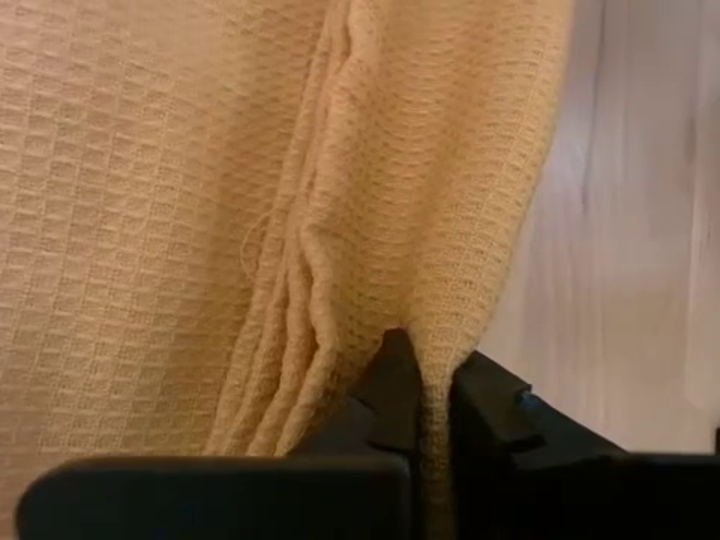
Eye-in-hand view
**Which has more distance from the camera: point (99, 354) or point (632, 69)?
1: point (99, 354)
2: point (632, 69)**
2: point (632, 69)

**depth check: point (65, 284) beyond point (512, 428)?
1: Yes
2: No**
1: Yes

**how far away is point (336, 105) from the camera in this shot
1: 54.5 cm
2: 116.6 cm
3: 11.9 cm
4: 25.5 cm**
3: 11.9 cm

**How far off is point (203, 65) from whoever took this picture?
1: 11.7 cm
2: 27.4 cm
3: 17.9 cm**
1: 11.7 cm

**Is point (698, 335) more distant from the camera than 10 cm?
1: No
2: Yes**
2: Yes

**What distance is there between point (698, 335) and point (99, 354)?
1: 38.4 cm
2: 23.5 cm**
2: 23.5 cm

